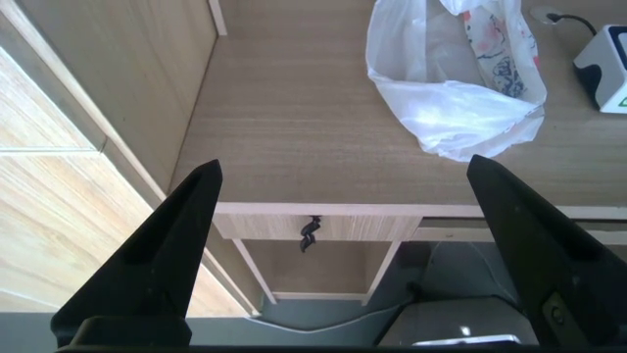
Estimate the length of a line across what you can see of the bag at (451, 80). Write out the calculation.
Actual size ~ 20.9 cm
Edge pixels: (371, 80), (542, 80)
Size in pixels = 542 - 371 = 171 px
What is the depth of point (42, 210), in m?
0.38
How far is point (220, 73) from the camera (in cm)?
51.3
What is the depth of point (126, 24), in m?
0.31
